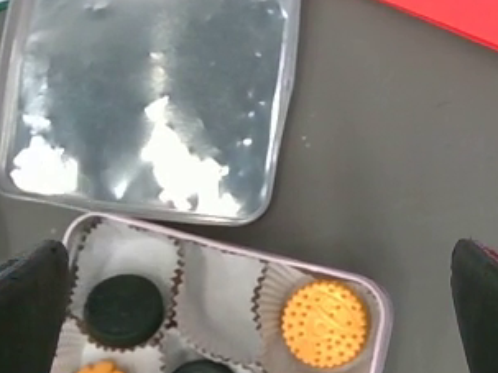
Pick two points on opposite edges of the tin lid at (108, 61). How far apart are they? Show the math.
Physical size ≈ 18.9 cm
Opposite edges: (2, 48), (291, 86)
Size in the image = √((291 − 2)² + (86 − 48)²) = 291 px
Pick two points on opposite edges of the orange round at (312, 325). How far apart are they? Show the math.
Physical size ≈ 4.8 cm
Opposite edges: (281, 325), (368, 325)
Size in the image = 368 − 281 = 87 px
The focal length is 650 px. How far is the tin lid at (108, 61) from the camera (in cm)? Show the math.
Distance from the camera = focal length × physical size / size in the image = 650 × 18.9 / 291 = 42.2 cm
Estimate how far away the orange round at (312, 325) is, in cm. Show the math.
Distance from the camera = focal length × physical size / size in the image = 650 × 4.8 / 87 = 35.9 cm
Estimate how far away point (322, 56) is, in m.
0.401
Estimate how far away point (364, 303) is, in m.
0.351
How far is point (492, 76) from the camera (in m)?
0.374
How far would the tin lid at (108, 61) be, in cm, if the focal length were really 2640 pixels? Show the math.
Distance from the camera = focal length × physical size / size in the image = 2640 × 18.9 / 291 = 171.5 cm
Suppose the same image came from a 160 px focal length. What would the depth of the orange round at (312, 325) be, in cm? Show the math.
Distance from the camera = focal length × physical size / size in the image = 160 × 4.8 / 87 = 8.8 cm
